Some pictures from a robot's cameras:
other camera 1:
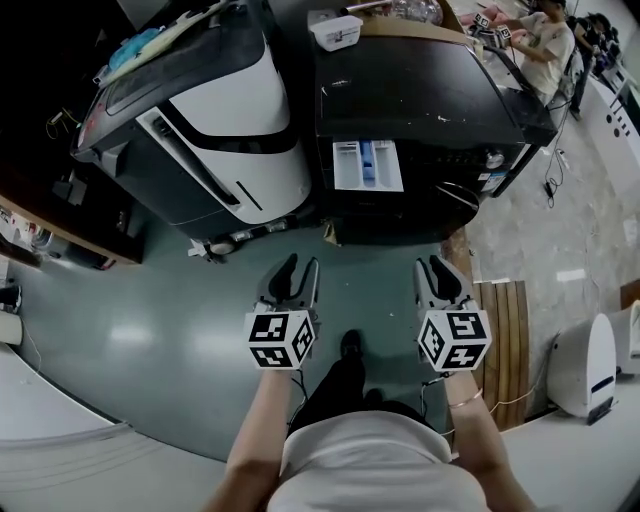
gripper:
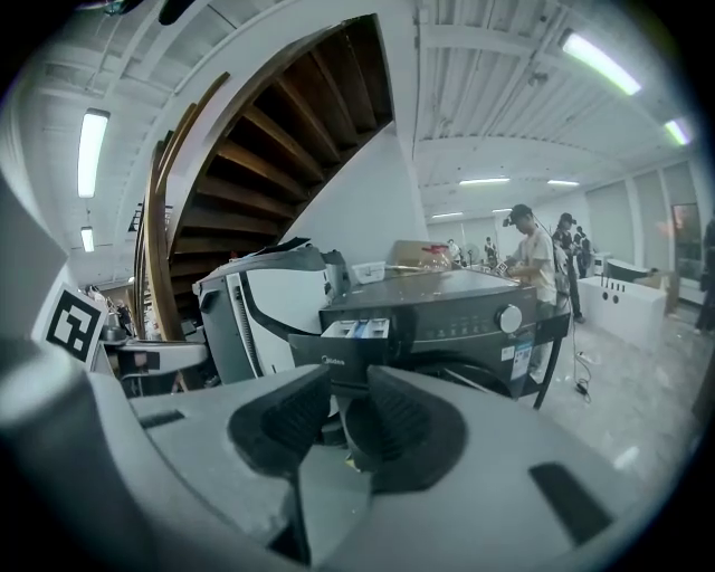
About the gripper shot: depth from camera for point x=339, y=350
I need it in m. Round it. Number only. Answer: 0.28
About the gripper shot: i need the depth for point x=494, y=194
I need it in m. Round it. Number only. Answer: 3.44
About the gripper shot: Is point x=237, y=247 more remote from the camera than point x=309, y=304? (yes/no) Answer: Yes.
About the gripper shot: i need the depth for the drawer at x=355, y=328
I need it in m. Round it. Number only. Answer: 0.42
